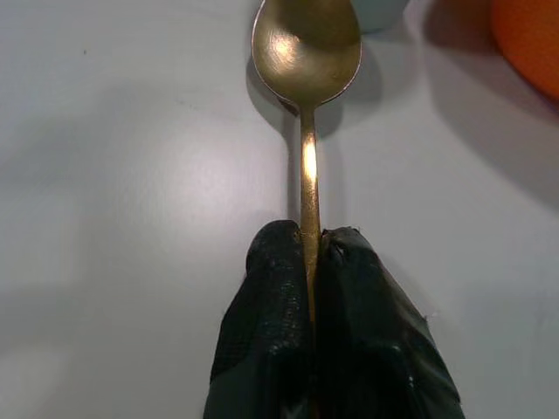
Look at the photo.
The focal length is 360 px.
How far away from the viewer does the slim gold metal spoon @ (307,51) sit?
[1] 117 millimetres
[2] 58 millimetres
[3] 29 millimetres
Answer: 1
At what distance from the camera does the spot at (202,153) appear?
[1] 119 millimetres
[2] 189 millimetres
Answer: 1
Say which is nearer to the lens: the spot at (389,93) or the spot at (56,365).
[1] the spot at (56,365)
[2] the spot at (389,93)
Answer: 1
